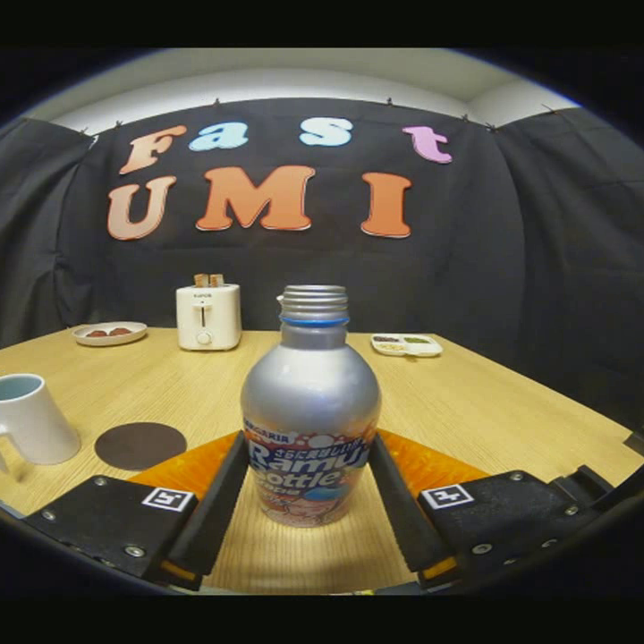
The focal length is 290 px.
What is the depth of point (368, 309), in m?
0.855
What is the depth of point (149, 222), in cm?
86.0
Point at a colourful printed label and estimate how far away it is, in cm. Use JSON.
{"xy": [309, 475], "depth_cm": 12.1}
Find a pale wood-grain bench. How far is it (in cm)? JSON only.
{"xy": [506, 420], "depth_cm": 27.9}
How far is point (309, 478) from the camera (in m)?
0.122
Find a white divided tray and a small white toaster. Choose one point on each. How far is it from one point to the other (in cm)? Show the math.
White divided tray: pixel (405, 343), depth ≈ 63.5 cm
Small white toaster: pixel (207, 316), depth ≈ 63.9 cm
Difference across the image ≈ 46.1 cm
Depth difference = 63.9 - 63.5 = 0.4 cm
Distance = √(difference across the image² + depth difference²) = √(46.1² + 0.4²) = 46.1 cm
